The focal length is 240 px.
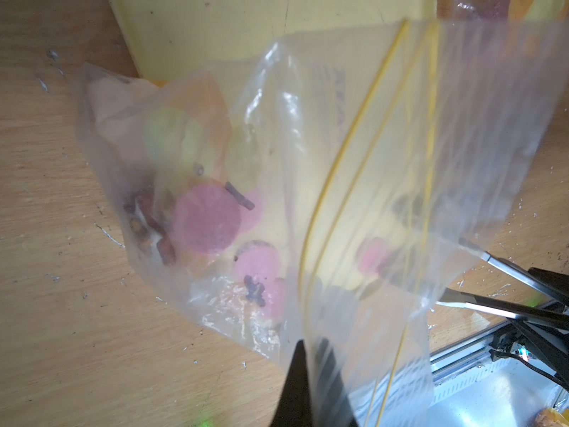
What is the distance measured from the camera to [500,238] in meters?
0.331

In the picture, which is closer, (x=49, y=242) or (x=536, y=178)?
(x=49, y=242)

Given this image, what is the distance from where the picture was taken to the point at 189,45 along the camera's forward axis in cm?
16.2

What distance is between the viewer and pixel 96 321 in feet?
0.686

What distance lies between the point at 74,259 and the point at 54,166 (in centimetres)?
6.3

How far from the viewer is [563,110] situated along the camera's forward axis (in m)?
0.279

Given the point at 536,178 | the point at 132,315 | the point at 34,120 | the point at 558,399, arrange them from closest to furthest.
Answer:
the point at 34,120, the point at 132,315, the point at 536,178, the point at 558,399

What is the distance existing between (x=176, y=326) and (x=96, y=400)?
93 millimetres

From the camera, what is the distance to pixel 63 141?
0.164 m

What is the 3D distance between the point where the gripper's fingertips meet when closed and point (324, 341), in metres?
0.007

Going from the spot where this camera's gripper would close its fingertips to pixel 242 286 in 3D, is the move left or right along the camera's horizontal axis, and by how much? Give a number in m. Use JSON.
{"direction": "left", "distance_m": 0.047}

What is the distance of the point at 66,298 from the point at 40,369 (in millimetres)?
65

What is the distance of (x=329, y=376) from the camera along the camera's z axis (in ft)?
0.242

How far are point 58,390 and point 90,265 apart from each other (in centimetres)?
11.5

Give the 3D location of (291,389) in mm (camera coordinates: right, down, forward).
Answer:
(2, 48, 69)

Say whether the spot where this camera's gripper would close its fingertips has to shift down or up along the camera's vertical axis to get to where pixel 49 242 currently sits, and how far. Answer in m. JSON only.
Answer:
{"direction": "up", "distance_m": 0.033}

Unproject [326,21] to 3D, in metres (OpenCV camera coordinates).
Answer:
(0.032, -0.133, 0.176)

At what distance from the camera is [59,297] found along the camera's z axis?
0.641ft

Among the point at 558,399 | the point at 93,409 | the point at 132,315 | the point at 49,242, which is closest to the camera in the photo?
the point at 49,242

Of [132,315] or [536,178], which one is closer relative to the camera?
[132,315]

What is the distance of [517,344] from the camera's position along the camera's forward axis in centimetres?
43.3

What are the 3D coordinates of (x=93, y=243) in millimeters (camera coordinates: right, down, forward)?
(-137, 20, 189)

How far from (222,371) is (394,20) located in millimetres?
353

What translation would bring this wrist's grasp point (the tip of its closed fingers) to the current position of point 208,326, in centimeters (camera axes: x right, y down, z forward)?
(-8.1, 5.0, 14.2)

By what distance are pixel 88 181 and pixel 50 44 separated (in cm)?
7.3

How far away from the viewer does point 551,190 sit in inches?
12.99
